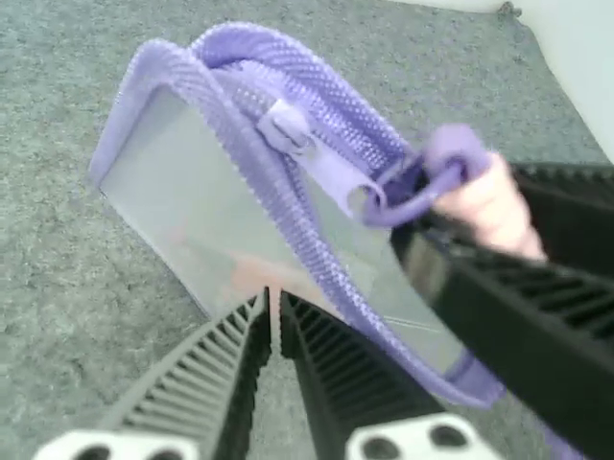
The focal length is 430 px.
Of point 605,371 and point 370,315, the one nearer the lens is point 605,371.
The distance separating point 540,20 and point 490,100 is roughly 22.5 centimeters.
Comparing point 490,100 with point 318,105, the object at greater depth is point 490,100.
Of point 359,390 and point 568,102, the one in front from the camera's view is point 359,390.
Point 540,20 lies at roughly 66.7 centimeters from the camera.
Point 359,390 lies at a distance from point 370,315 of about 2.9 centimeters.
